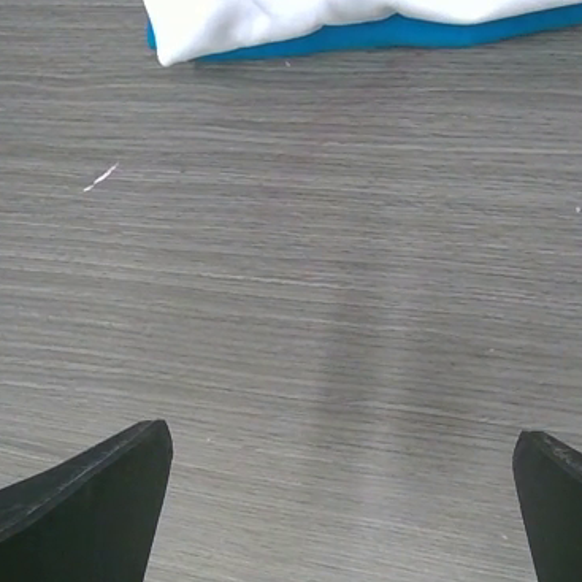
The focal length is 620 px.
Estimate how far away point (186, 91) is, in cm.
30.7
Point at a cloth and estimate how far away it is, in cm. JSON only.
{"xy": [194, 24], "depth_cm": 25.6}
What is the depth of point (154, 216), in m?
0.310
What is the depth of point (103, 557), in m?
0.112
